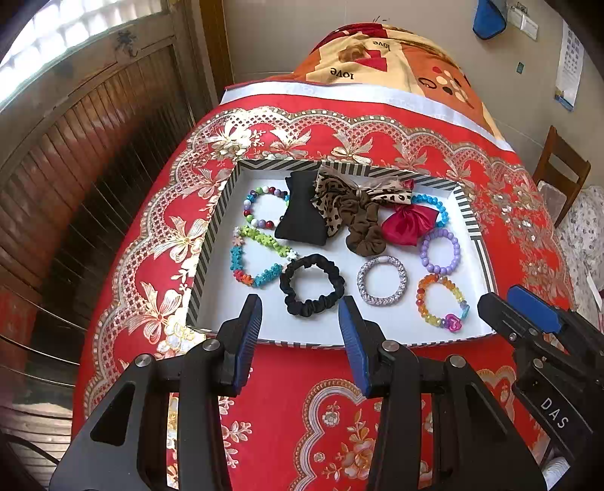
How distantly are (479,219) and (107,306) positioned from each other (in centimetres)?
56.6

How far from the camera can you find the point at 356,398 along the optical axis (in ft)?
0.598

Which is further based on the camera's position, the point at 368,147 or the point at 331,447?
the point at 368,147

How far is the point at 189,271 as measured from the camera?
25.2 cm

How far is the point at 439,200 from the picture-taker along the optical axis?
1.009 ft

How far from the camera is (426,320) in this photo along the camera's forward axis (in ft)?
0.705

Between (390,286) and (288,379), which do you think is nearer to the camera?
(288,379)

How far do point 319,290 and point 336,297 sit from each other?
2.1 cm

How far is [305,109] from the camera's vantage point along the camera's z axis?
37.9cm

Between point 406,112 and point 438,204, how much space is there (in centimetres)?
21.1

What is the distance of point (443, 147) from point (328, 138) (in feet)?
0.754

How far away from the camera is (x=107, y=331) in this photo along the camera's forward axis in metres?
0.206

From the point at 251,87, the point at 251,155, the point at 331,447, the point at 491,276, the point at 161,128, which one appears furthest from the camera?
the point at 161,128

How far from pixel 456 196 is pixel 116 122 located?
622 mm

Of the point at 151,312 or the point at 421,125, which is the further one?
the point at 421,125

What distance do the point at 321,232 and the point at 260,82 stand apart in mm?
376

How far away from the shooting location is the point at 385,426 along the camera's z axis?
0.045 metres

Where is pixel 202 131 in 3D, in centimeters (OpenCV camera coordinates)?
(-19.0, -22.9, 39.1)

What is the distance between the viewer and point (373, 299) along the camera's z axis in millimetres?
229

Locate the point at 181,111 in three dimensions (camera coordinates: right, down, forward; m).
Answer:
(-0.329, -0.378, 0.508)

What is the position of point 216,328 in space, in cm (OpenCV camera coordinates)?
(-8.2, 8.1, 21.4)

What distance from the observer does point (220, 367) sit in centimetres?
7.0

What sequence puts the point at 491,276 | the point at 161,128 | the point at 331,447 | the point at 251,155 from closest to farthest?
the point at 331,447
the point at 491,276
the point at 251,155
the point at 161,128
